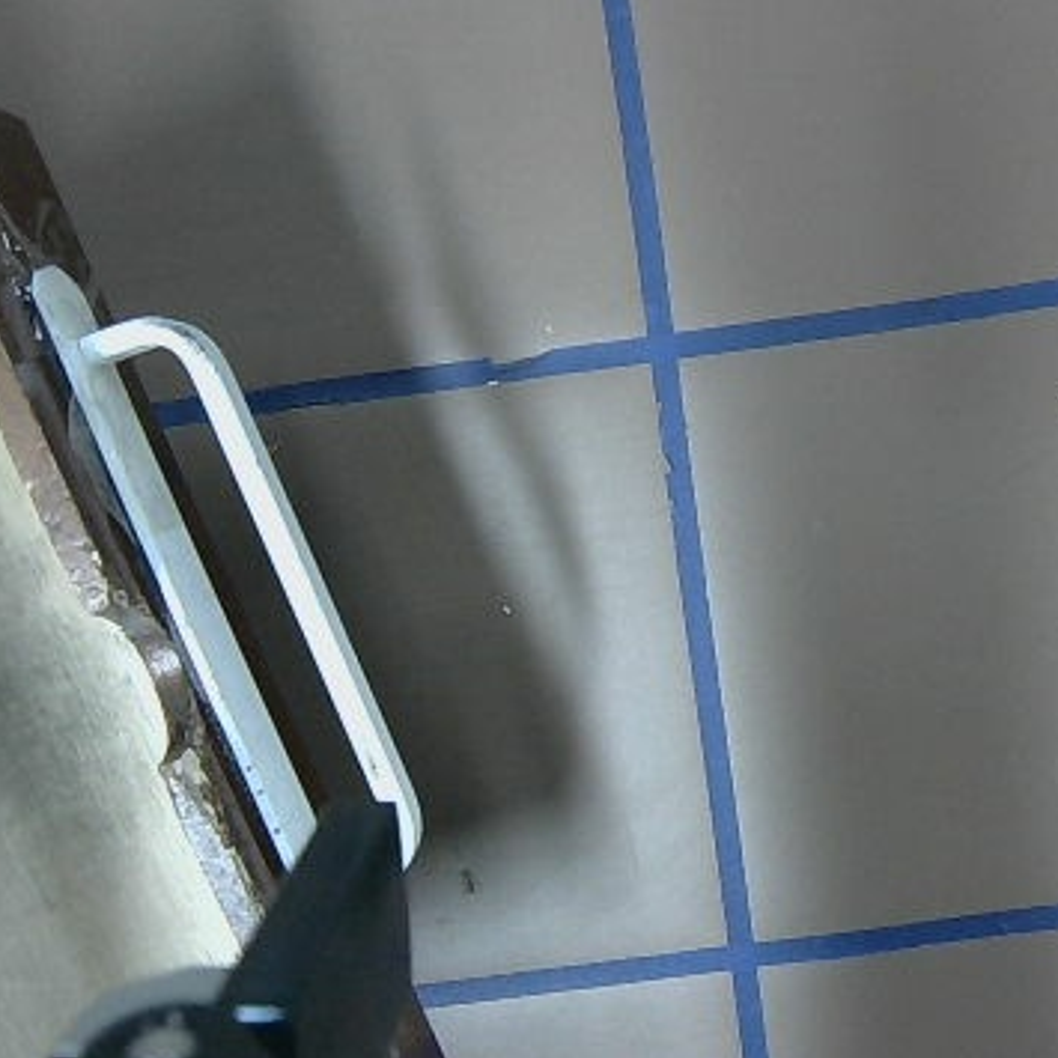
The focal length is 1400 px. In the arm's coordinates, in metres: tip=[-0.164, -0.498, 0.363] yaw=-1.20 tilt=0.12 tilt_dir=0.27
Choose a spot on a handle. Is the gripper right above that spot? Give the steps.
Handle: pixel (90, 350)
Spot straight below the gripper: (764, 517)
Offset right in the image ≈ -0.176 m
Offset up in the image ≈ 0.062 m
Image right, in the arm's axes = (cos(yaw), sin(yaw)) = (cos(-1.20), sin(-1.20)) = (0.362, -0.932)
Image up, in the arm's axes = (-sin(yaw), cos(yaw)) = (0.932, 0.362)
Move = offset right * image right + offset up * image up = -0.176 * (0.362, -0.932) + 0.062 * (0.932, 0.362) = (-0.006, 0.186) m
New position = tip + move = (-0.164, -0.498) + (-0.006, 0.186) = (-0.170, -0.312) m
Length of the move = sqrt((-0.006)^2 + 0.186^2) = 0.186 m
Lined up (within 0.02 m)? 0.186 >= 0.02, so no
